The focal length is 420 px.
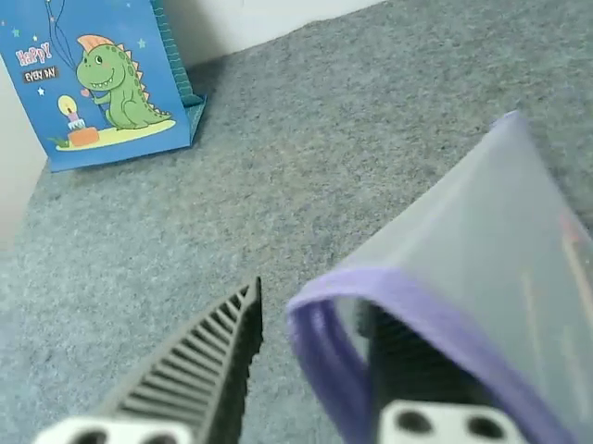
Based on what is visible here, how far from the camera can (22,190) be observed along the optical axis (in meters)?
0.686

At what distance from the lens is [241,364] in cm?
10.1

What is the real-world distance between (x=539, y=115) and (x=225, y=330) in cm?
31.4

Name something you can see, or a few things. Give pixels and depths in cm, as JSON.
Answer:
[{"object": "dinosaur", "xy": [97, 78], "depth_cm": 44.1}]

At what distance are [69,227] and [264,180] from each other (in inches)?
9.47

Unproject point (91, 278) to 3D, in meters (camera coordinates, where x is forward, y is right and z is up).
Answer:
(0.412, -0.199, -0.055)

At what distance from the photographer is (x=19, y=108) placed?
1.855 ft

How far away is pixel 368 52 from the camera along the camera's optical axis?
0.429 metres

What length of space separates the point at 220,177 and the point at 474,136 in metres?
0.233

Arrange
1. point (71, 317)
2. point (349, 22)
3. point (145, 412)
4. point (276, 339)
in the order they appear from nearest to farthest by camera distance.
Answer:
point (145, 412) → point (276, 339) → point (71, 317) → point (349, 22)

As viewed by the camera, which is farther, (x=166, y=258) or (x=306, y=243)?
(x=166, y=258)

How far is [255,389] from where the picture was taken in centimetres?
29.2

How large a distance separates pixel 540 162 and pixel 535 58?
10.9cm

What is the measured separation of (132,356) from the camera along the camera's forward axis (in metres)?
0.346

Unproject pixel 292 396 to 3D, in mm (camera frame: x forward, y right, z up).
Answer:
(280, -2, -116)

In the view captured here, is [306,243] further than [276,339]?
Yes

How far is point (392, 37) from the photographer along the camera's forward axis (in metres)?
0.426

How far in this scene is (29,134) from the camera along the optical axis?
0.597m
